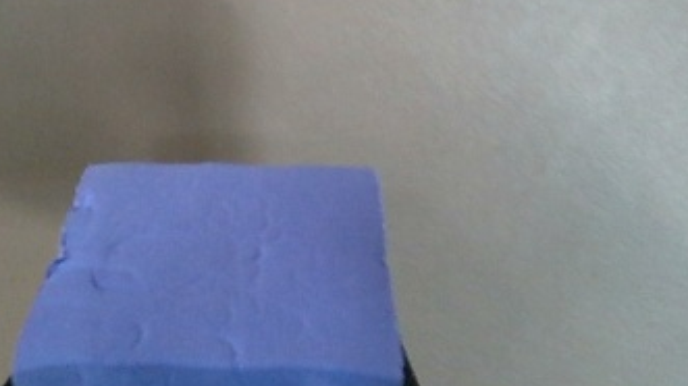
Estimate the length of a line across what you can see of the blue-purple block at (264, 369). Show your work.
Actual span ≈ 5.6 cm
Edge pixels: (15, 369), (400, 369)
Span in the image = 400 − 15 = 385 px
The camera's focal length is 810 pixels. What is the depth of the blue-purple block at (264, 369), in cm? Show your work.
Depth = focal length × actual span / span in the image = 810 × 5.6 / 385 = 11.8 cm
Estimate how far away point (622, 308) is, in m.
0.249
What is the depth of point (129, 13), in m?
0.216
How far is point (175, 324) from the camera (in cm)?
12.4
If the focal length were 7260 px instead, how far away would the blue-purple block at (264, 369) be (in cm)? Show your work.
Depth = focal length × actual span / span in the image = 7260 × 5.6 / 385 = 105.6 cm
